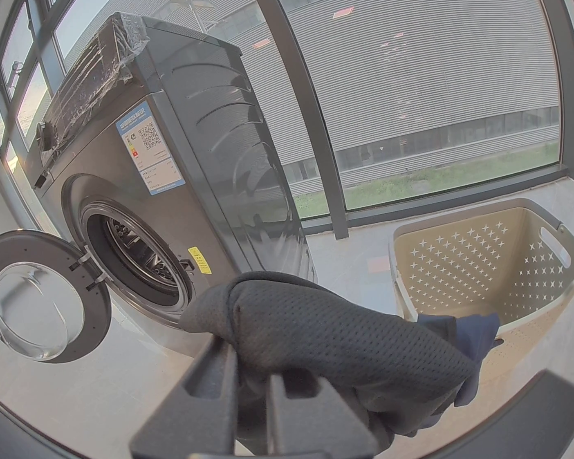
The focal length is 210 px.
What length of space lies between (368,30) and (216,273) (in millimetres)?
1015

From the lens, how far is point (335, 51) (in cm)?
69.1

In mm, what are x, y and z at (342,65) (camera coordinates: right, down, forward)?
(258, -660, 724)

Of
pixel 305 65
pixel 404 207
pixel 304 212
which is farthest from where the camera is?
pixel 304 212

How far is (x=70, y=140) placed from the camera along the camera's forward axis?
0.700 ft

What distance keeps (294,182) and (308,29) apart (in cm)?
70.8

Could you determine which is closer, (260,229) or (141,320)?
(260,229)

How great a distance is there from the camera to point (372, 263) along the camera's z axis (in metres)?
0.84

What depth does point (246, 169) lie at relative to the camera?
1.223ft

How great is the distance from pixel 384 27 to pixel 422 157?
59.4 cm

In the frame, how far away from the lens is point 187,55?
0.757 feet

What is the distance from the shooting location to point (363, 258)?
882mm

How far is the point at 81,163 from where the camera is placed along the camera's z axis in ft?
0.79

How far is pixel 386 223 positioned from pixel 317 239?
34.6cm

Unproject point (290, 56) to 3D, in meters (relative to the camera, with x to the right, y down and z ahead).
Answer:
(0.035, -0.603, 0.606)

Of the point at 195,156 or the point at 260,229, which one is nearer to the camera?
the point at 195,156

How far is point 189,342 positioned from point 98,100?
0.65m

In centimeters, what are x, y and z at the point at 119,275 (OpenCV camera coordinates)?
(-46.2, 14.5, 47.9)

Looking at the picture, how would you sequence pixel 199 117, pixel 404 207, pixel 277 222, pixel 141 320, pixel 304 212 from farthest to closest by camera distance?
pixel 304 212
pixel 404 207
pixel 141 320
pixel 277 222
pixel 199 117

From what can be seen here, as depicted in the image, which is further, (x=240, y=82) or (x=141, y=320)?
(x=141, y=320)

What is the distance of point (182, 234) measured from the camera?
283 millimetres

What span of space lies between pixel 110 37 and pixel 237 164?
0.26m

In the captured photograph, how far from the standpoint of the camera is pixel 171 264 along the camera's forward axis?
0.35 m
